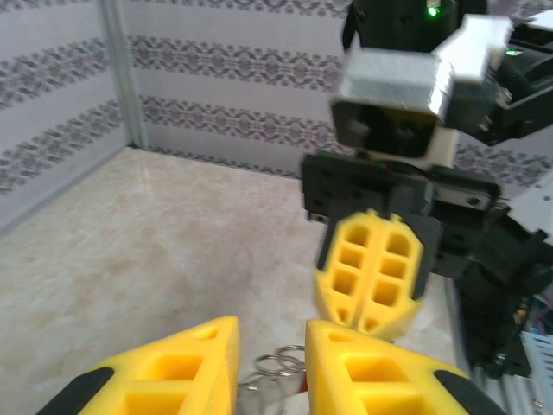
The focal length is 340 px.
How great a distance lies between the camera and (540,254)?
1.222 feet

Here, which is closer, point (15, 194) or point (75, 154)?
point (15, 194)

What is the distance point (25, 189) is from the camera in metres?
0.628

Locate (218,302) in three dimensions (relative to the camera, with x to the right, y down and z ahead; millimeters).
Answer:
(-73, 127, 471)

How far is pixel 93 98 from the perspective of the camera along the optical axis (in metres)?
0.741

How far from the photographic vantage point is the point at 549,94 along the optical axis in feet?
0.693

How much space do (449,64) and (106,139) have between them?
0.828m

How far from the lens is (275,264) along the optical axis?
53.3 cm

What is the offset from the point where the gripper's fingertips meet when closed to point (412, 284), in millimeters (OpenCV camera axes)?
(62, -2, 56)

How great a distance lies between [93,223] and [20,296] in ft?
0.548

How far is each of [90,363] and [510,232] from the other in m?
0.513

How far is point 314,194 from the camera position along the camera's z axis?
0.660 ft

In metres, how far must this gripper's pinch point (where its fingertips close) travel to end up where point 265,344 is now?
0.356

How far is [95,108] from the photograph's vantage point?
0.753 m

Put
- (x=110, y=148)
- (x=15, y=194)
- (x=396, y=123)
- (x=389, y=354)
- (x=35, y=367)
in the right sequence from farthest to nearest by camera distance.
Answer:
1. (x=110, y=148)
2. (x=15, y=194)
3. (x=35, y=367)
4. (x=396, y=123)
5. (x=389, y=354)

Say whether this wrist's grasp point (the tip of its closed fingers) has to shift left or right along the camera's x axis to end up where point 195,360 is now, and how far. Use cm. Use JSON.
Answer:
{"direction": "left", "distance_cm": 1.6}

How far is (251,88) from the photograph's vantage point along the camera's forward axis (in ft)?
2.405

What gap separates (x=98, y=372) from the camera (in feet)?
0.206

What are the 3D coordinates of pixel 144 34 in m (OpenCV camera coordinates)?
(-0.275, -0.384, 0.734)

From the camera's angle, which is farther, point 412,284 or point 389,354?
point 412,284

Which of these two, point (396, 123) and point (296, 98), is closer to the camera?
point (396, 123)

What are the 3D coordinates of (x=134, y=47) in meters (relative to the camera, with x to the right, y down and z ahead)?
(-0.308, -0.366, 0.761)

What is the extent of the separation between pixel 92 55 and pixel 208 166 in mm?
336

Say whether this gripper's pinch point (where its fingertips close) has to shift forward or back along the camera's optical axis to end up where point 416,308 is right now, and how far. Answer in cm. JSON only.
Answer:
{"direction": "forward", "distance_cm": 5.4}

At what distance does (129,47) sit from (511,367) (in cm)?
90.0

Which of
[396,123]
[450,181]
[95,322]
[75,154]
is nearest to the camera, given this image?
[396,123]

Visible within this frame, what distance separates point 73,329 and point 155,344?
1.434ft
